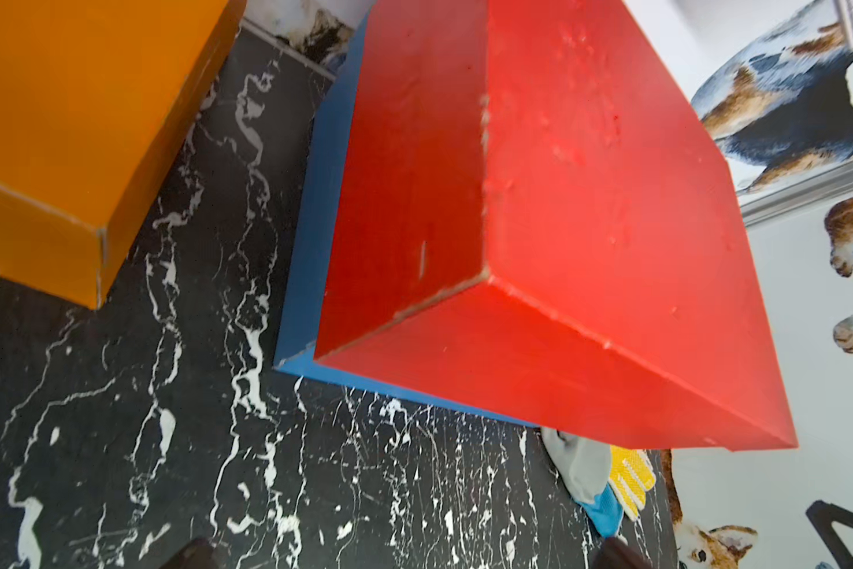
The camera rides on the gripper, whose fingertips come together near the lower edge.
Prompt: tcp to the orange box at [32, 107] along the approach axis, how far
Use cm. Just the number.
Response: 10.9

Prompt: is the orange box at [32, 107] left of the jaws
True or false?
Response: true

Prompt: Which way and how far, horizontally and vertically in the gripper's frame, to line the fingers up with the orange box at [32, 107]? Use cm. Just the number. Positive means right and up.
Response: [-14.5, 9.6]

